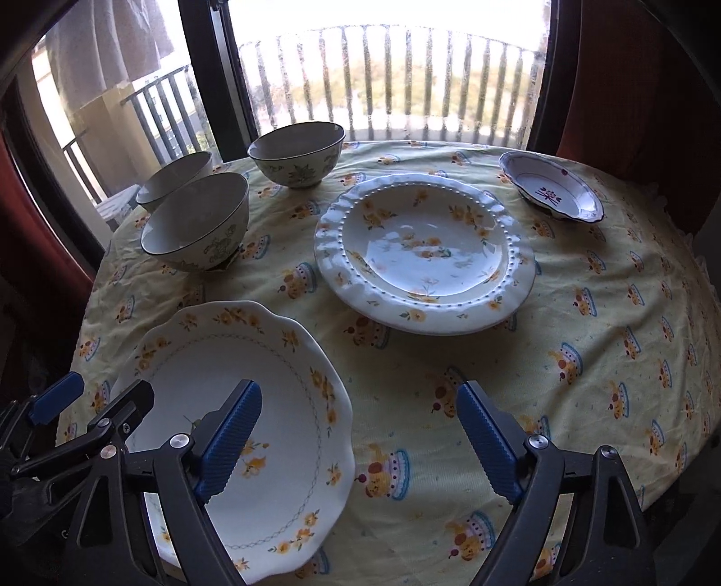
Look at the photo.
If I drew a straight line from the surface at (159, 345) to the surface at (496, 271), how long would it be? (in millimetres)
Around 307 millimetres.
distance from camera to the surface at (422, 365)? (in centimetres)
Around 20.7 centimetres.
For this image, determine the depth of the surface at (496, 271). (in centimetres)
Around 22.8 centimetres.
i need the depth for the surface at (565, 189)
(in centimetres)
Around 32.6 centimetres.
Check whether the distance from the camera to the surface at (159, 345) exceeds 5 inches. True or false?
True.
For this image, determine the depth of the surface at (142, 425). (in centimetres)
Around 17.0 centimetres.
